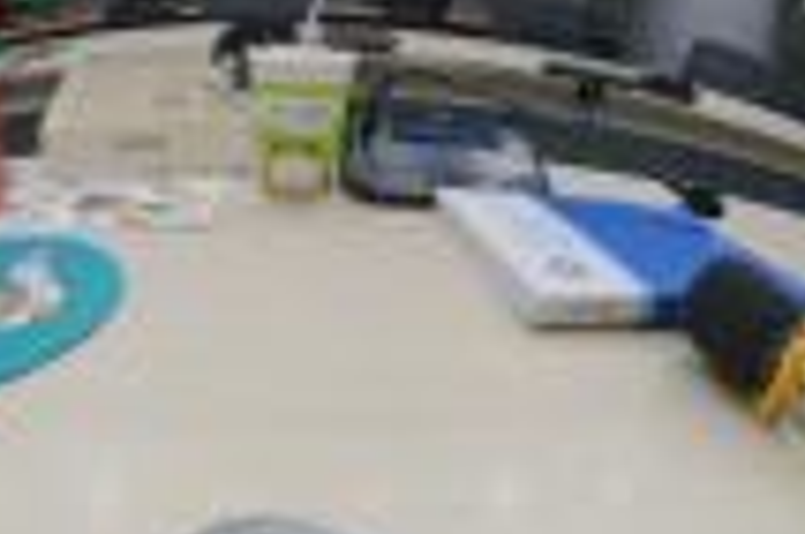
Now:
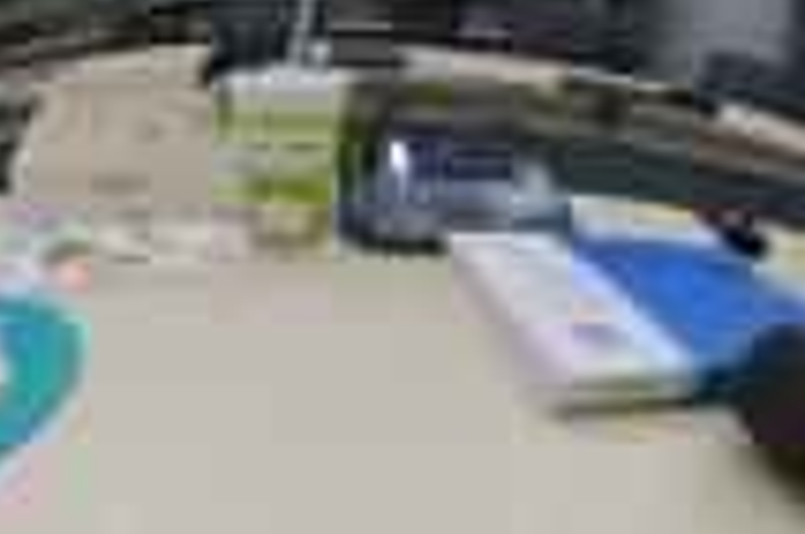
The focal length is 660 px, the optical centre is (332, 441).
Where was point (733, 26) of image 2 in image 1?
[717, 17]
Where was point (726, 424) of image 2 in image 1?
[678, 344]
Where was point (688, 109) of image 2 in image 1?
[665, 93]
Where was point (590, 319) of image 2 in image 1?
[559, 255]
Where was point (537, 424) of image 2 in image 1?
[516, 341]
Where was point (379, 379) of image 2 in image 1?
[383, 300]
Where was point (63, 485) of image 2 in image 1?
[121, 374]
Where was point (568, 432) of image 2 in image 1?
[541, 345]
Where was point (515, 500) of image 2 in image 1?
[498, 388]
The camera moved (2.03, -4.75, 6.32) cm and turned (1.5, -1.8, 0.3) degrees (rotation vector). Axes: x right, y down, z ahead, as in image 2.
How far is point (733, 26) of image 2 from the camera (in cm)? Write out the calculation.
Match in image 1: (717, 17)
Lens distortion: too large to triangulate
Estimated depth ≈ 265.1 cm
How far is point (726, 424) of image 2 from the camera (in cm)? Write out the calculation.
Match in image 1: (678, 344)
Lens distortion: too large to triangulate
Estimated depth ≈ 34.2 cm
